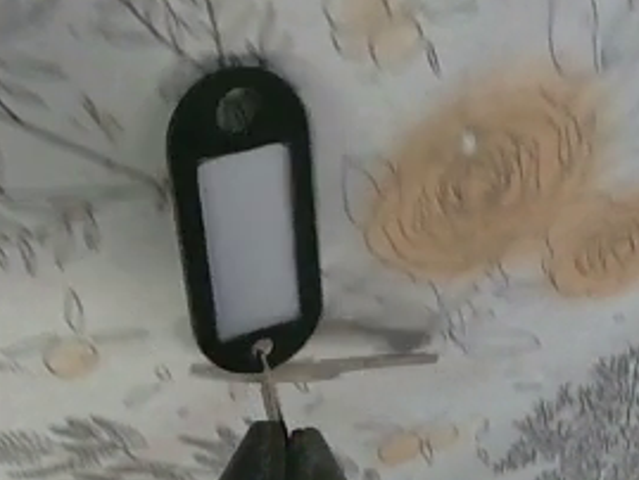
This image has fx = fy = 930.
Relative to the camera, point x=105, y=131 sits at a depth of 0.130 meters.
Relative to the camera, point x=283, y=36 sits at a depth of 0.130 meters.
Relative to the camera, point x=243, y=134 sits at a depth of 0.137 meters.
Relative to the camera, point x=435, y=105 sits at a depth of 0.148 meters.
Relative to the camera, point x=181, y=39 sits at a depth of 0.125 meters.
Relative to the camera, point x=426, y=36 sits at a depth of 0.139 meters.
